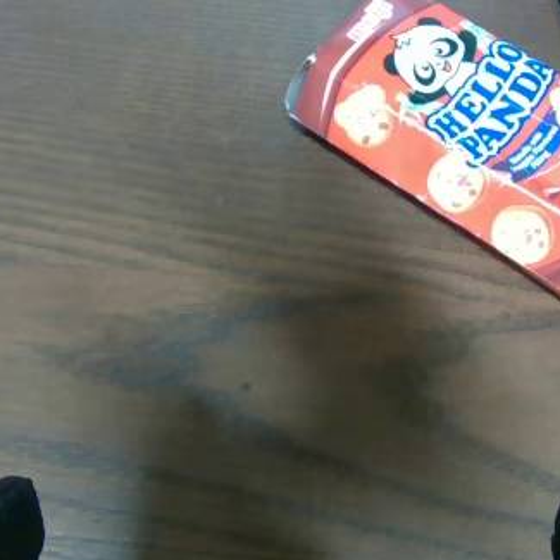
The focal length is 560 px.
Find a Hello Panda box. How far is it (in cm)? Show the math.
Location: (552, 174)
Opposite edges: (443, 216), (539, 60)
Span in pixels = sqrt((539 - 443)^2 + (216 - 60)^2) = 183 px
Actual span ≈ 6.7 cm
Depth = focal length * actual span / span in pixels = 560 * 6.7 / 183 = 20.5 cm
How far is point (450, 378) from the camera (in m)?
0.207
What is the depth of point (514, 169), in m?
0.196
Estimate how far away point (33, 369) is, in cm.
20.2
